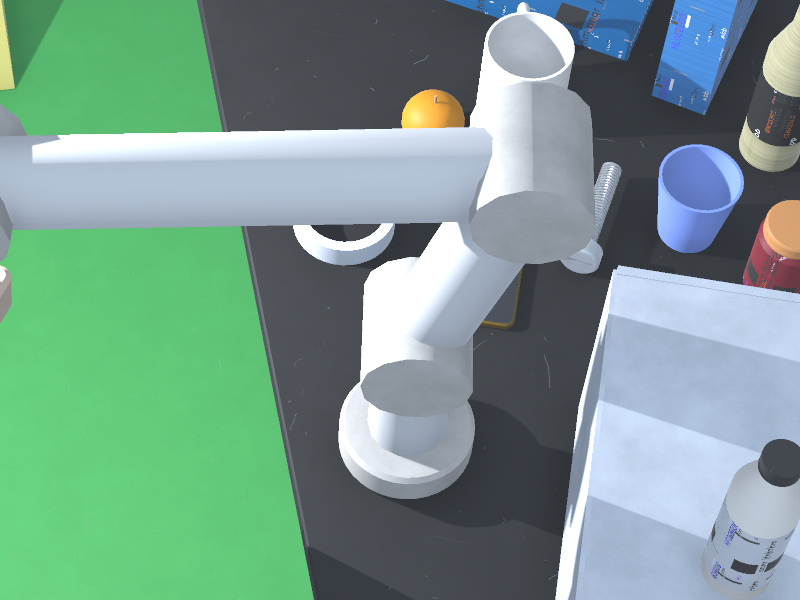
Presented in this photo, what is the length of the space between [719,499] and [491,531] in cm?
27.6

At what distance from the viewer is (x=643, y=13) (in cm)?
208.7

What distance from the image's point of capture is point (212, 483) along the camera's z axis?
2680mm

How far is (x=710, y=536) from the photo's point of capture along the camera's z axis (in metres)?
1.500

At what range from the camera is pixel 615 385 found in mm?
1613

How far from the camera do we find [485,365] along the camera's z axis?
1.872 meters

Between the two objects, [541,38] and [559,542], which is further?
[541,38]

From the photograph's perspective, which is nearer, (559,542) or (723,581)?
(723,581)

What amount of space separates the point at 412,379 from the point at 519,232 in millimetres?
217

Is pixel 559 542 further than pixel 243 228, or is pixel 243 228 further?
pixel 243 228

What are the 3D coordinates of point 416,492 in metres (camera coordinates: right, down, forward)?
(0.014, 0.165, 1.779)

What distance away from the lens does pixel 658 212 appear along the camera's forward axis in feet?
6.365

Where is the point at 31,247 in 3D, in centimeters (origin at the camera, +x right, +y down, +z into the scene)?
(-51.0, -7.3, 286.7)

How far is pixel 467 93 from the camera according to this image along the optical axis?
2045mm

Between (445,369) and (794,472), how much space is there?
338 millimetres

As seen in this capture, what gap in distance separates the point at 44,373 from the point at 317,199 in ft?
4.477

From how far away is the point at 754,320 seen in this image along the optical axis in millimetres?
1654
